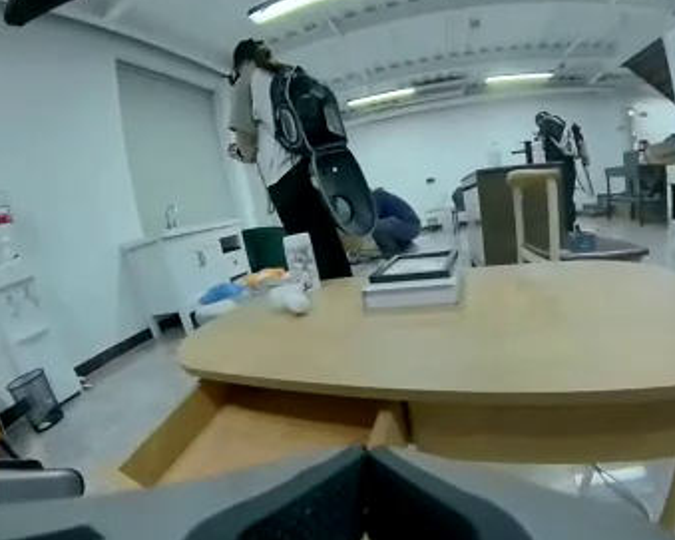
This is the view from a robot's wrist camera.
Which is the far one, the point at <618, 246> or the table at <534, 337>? The point at <618, 246>.
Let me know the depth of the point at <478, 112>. About 457 cm.
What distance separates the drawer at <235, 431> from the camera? About 43 cm.
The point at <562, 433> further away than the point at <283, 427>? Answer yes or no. No.
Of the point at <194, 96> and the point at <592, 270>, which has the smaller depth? The point at <592, 270>.
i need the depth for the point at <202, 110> About 349 cm.
